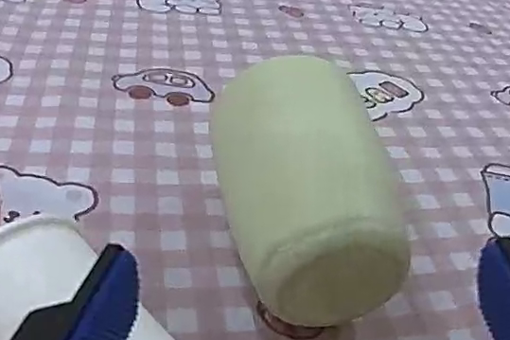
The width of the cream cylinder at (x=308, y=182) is 7.0 cm.
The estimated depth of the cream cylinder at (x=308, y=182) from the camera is 21.8 cm.
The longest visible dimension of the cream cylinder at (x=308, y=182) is 12.1 cm.
